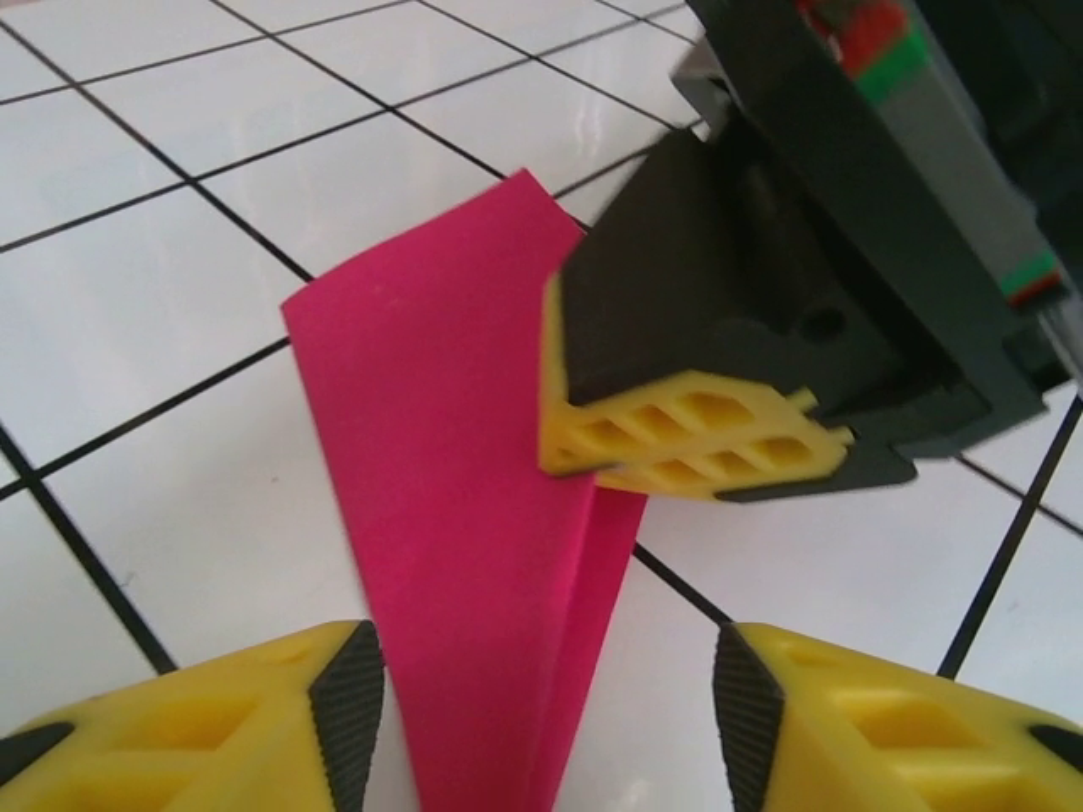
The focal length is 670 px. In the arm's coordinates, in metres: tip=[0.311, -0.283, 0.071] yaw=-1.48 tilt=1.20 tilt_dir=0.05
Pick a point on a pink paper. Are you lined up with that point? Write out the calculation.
Pink paper: at (491, 562)
Spot straight below the gripper: (516, 765)
Offset right in the picture: about -0.007 m
Offset up in the picture: about 0.044 m
Picture right, in the arm's axes = (cos(yaw), sin(yaw)) = (cos(-1.48), sin(-1.48)) = (0.091, -0.996)
Picture up, in the arm's axes = (-sin(yaw), cos(yaw)) = (0.996, 0.091)
Move = offset right * picture right + offset up * picture up = -0.007 * (0.091, -0.996) + 0.044 * (0.996, 0.091) = (0.043, 0.011) m
Target = tip + move = (0.311, -0.283) + (0.043, 0.011) = (0.354, -0.272) m
Length of the move = sqrt(0.043^2 + 0.011^2) = 0.044 m
Lined up (within 0.02 m)? 0.044 >= 0.02, so no
